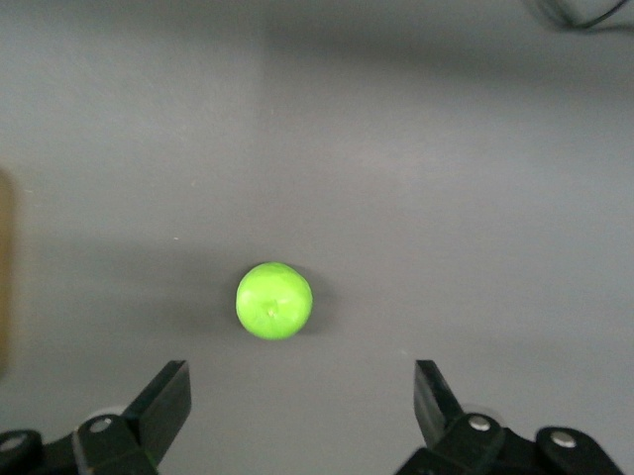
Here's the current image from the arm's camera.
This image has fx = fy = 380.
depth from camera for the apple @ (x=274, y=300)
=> 0.362 meters
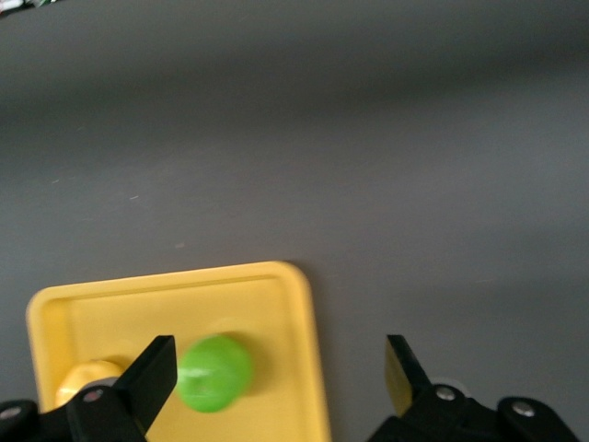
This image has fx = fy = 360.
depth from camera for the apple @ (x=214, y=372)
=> 0.346 meters
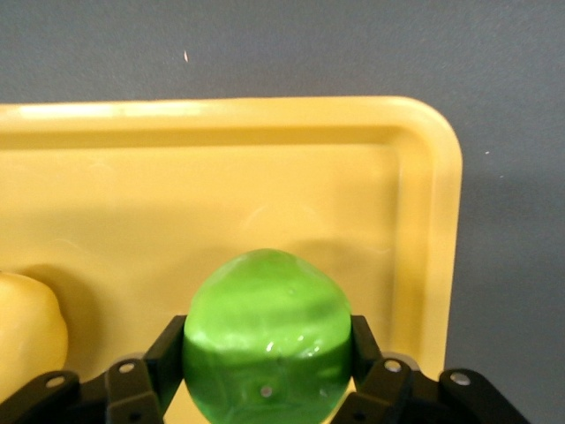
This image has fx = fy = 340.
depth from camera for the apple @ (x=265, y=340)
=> 0.121 meters
